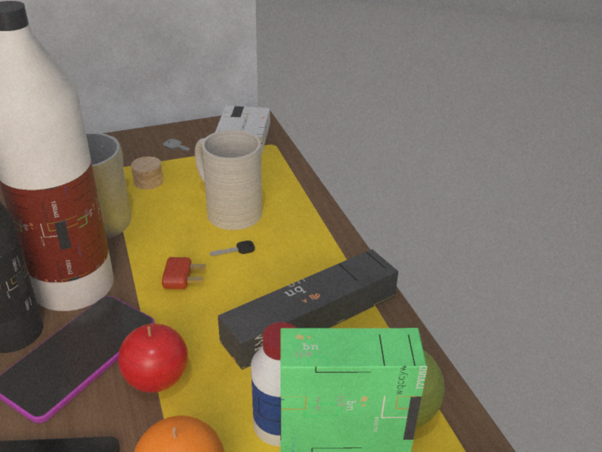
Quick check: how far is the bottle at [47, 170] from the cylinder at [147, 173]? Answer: 10.8 inches
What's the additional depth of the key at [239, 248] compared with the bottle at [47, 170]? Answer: 7.3 inches
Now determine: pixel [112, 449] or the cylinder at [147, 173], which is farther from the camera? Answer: the cylinder at [147, 173]
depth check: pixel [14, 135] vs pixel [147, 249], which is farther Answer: pixel [147, 249]
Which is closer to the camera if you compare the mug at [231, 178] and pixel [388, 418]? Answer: pixel [388, 418]
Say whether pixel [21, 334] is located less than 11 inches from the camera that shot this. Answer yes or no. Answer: no
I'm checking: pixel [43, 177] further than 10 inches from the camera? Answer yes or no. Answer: yes
